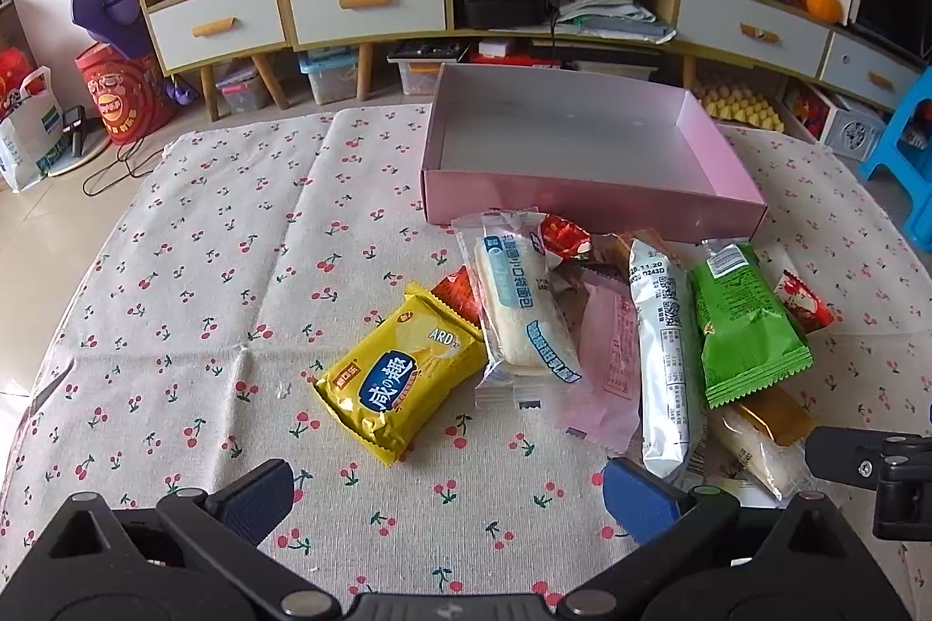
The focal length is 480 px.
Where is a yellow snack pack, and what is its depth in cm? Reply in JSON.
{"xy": [392, 381], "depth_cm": 22.5}
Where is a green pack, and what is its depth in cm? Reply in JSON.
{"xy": [756, 346], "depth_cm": 18.0}
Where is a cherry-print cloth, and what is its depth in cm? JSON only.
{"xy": [266, 244], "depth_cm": 31.5}
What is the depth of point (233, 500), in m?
0.099
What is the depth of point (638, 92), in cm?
38.6
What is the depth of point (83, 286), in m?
0.306
